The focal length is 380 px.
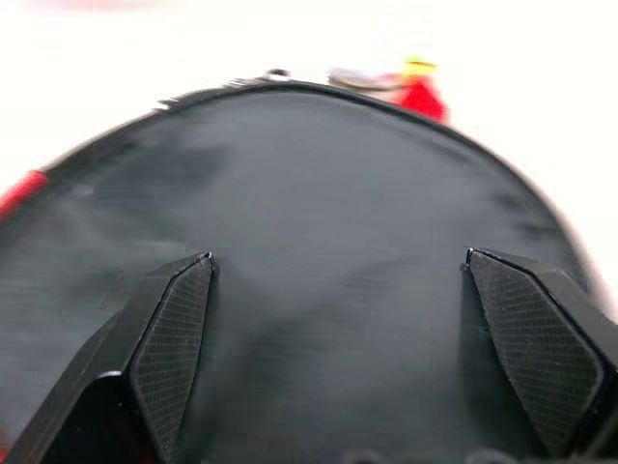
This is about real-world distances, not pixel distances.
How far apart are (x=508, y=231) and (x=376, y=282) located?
0.163 feet

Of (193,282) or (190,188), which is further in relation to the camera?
(190,188)

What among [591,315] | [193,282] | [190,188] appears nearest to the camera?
[591,315]

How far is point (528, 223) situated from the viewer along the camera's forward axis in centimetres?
12.1

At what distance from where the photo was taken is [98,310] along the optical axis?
93 millimetres

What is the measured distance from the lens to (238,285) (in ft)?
0.329

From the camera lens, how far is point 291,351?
0.292 feet

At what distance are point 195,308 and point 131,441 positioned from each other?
0.030 metres

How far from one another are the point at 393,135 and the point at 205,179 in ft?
0.243

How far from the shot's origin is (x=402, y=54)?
19.7 cm

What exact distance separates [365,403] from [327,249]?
41 mm

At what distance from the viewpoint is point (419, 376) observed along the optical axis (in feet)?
0.286

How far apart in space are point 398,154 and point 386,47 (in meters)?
0.090

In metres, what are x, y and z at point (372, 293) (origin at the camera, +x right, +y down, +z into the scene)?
(0.018, 0.016, 0.099)

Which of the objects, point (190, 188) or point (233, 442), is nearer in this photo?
point (233, 442)

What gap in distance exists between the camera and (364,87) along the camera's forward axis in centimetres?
18.1

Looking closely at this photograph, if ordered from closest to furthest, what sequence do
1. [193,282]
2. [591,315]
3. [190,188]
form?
[591,315] → [193,282] → [190,188]

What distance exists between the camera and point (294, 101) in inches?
6.28

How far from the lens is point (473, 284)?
10.2 cm

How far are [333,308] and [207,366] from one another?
0.109 ft

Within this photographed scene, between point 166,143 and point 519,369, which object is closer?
point 519,369

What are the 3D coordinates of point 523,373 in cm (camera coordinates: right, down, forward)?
(4.3, 2.8, 7.4)

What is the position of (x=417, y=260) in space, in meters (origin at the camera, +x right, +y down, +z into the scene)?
(0.032, 0.008, 0.106)
